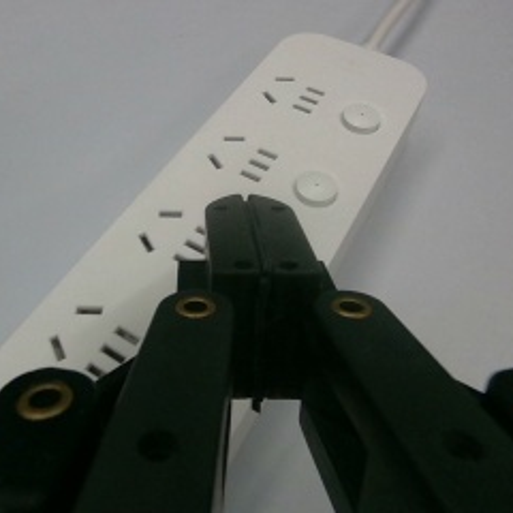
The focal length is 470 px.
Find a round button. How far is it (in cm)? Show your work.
Pixel: (313, 187)
Opposite edges: (296, 189), (336, 189)
Apparent size = 336 − 296 = 40 px
True size ≈ 1.4 cm
Depth = focal length × true size / apparent size = 470 × 1.4 / 40 = 16.4 cm
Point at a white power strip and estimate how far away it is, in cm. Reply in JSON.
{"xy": [298, 144], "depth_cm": 17.3}
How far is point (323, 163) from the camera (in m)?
0.17
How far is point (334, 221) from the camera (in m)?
0.15
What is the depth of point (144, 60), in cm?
25.8
